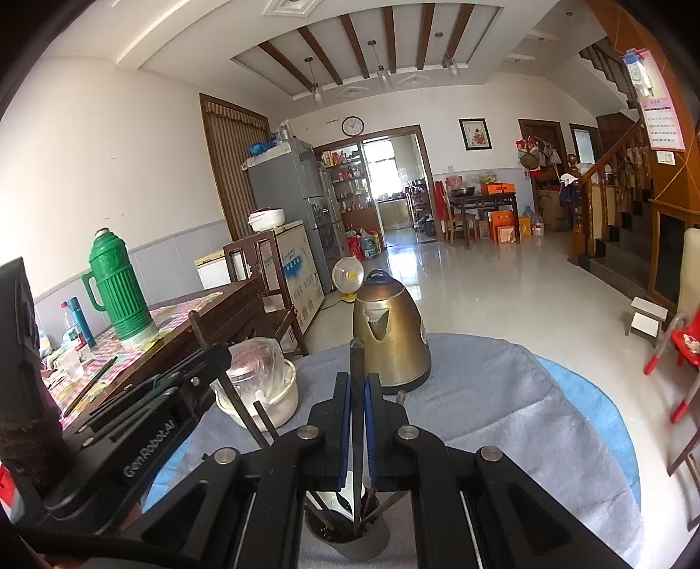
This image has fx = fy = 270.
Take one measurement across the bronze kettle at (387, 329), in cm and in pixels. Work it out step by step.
Real size ≈ 23.5 cm
Edges: (368, 273), (409, 390)
Size in pixels = √((409 - 368)² + (390 - 273)²) = 124 px
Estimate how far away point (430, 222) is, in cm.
438.5
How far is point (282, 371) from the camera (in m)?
0.492
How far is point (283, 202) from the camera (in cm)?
262.7
